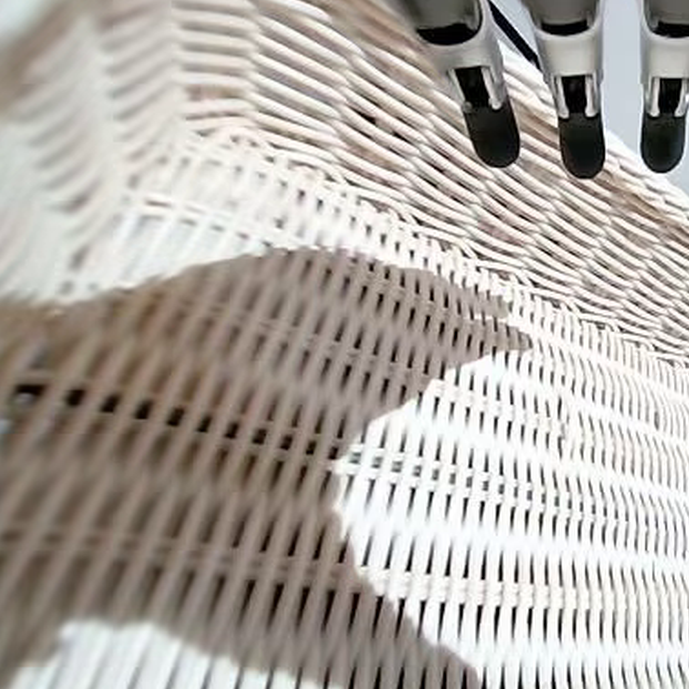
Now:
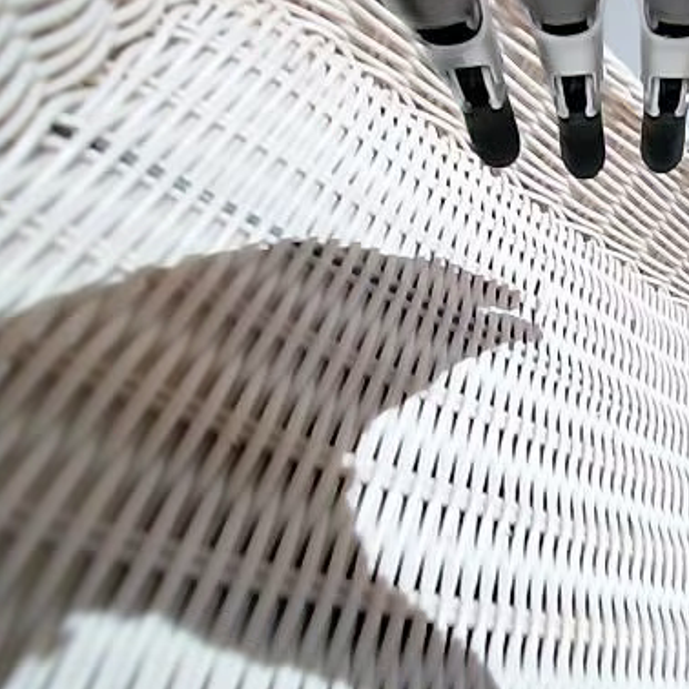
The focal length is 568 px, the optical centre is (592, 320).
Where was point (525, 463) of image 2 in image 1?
[578, 633]
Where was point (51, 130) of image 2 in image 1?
[23, 388]
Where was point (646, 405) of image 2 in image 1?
[681, 513]
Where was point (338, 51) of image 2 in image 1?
[328, 179]
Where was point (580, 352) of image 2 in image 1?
[612, 471]
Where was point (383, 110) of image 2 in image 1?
[383, 236]
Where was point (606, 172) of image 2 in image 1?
[618, 260]
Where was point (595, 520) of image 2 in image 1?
[651, 675]
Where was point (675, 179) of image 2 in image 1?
out of view
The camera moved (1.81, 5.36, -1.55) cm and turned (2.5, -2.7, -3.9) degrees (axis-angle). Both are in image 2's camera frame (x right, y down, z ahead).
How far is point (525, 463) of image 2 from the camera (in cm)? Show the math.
Match in image 1: (578, 633)
Lens distortion: small
Without the rotation = (578, 633) rotated by (-2.5, 2.7, 3.9) degrees = (582, 665)
Shift in y = 665 − 463 = 202 px
Pixels from centre = 665 − 320 = 345 px
Depth = (focal length × move down − pixels from centre × move ahead) ÷ shift = (568 × 5.36 − 345 × (-1.55)) ÷ 202 = (3044.48 − (-534.75)) ÷ 202 = 3579.23 ÷ 202 = 17.7 cm
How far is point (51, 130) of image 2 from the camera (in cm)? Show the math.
Match in image 1: (23, 388)
Lens distortion: small
Without the rotation = (23, 388) rotated by (-2.5, 2.7, 3.9) degrees = (68, 373)
Shift in y = 373 − 130 = 243 px
Pixels from centre = 373 − 320 = 53 px
Depth = (focal length × move down − pixels from centre × move ahead) ÷ shift = (568 × 5.36 − 53 × (-1.55)) ÷ 243 = (3044.48 − (-82.15)) ÷ 243 = 3126.63 ÷ 243 = 12.9 cm
